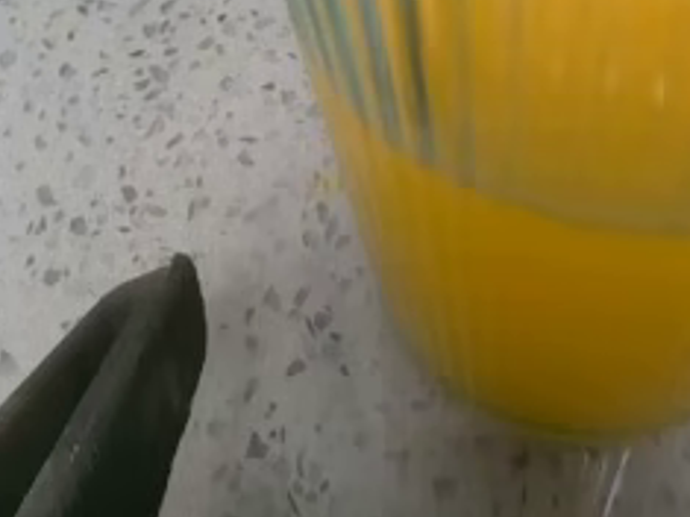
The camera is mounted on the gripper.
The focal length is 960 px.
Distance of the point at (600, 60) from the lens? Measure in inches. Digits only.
2.6
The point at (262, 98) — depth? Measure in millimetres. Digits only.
182
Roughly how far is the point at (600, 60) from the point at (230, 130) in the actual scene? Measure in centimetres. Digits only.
11.9
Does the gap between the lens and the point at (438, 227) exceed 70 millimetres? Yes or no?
yes
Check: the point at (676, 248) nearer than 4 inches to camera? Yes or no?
yes
